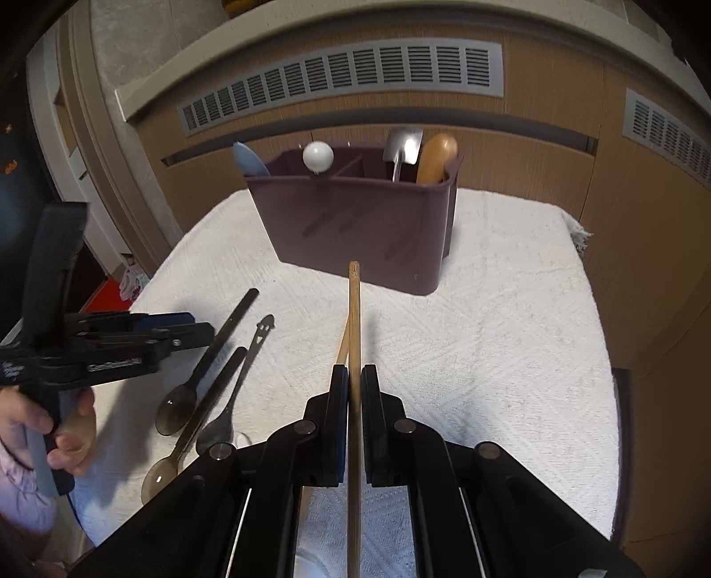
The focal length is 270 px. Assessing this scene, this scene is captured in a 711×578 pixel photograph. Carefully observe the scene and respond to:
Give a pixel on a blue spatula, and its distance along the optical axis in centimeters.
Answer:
(249, 160), 20.3 centimeters

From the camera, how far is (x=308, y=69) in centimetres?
29.1

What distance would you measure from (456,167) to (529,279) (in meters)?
0.13

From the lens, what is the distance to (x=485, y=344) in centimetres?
19.2

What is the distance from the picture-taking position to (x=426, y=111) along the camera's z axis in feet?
1.00

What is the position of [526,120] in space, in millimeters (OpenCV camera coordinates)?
(233, -245, 252)

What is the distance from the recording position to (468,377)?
0.18 meters

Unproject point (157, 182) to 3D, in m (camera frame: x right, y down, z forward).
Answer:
(-0.541, -0.328, 0.554)

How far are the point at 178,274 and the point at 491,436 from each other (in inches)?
15.41

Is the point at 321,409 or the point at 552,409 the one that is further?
the point at 552,409

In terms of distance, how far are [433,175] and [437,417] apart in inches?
7.22

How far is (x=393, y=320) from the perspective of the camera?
0.22 metres

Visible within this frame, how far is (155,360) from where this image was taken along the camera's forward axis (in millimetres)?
125

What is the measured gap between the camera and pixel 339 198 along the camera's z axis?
19.3cm

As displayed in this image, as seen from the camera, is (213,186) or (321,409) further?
(213,186)

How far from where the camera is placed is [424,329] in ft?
0.69

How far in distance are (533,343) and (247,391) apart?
0.23m

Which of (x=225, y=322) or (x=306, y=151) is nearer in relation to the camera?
(x=306, y=151)
